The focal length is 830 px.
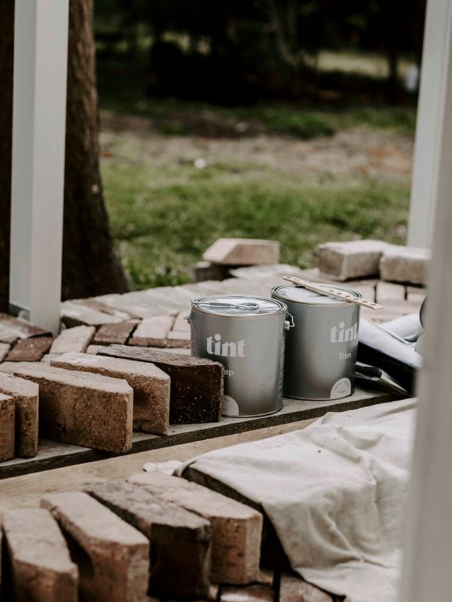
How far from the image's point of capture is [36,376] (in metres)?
2.89

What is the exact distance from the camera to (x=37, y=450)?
9.33 feet

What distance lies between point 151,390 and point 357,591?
106 cm

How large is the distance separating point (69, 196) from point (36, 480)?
298 centimetres

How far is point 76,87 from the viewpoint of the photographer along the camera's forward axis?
17.3 ft

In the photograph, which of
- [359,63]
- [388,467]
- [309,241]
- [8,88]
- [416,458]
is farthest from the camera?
[359,63]

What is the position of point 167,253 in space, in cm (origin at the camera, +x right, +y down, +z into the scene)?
(-56, -45, 796)

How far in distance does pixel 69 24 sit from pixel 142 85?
9.47m

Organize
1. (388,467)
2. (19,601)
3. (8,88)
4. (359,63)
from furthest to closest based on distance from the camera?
(359,63) > (8,88) > (388,467) > (19,601)

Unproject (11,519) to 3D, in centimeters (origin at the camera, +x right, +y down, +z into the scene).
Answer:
(-56, 57, 217)

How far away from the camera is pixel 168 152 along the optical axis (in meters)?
11.5

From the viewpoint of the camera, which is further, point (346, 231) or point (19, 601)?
point (346, 231)

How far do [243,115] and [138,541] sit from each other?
1174cm

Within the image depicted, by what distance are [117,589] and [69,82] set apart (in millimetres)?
3878

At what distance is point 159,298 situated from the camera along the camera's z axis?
188 inches

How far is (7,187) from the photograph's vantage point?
514 centimetres

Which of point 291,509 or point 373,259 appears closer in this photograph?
point 291,509

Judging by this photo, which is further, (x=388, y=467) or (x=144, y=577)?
(x=388, y=467)

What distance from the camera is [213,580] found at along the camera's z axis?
7.48ft

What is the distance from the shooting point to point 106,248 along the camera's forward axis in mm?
5578

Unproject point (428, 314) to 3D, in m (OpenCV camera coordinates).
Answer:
(0.33, 0.02, 1.36)

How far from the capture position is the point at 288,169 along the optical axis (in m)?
11.6

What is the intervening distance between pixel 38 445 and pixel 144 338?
1.17 meters
